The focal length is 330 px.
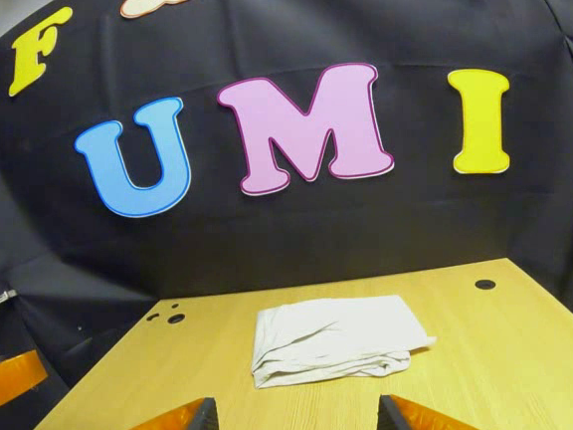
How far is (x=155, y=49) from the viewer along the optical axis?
0.68 metres

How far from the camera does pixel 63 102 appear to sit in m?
0.70

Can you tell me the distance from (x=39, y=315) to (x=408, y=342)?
3.641 feet

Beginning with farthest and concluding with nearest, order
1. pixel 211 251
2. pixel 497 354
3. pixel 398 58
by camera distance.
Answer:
pixel 211 251 > pixel 398 58 > pixel 497 354

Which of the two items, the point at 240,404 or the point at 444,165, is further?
the point at 444,165

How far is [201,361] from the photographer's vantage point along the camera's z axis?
2.024 ft

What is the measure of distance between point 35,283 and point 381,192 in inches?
42.67

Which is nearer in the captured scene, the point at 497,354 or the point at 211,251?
the point at 497,354

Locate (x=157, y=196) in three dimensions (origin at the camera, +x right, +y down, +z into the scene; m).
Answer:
(-0.333, -0.063, 0.785)

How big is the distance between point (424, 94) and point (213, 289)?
842mm

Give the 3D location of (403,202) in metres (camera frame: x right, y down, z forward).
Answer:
(0.286, -0.042, 0.749)

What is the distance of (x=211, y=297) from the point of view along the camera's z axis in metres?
0.95

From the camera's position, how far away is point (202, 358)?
0.63m

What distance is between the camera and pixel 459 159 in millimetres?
701

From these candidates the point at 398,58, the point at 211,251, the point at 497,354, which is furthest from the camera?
the point at 211,251

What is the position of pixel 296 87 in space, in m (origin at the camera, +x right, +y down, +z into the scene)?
(0.024, -0.341, 0.692)

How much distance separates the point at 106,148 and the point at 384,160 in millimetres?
704

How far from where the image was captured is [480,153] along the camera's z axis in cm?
68.3

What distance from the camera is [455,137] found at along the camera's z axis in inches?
26.93

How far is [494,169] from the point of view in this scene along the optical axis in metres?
0.69

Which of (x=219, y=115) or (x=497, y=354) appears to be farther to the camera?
(x=219, y=115)

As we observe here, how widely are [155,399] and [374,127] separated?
81.6 cm

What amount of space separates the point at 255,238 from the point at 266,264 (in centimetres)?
9.0
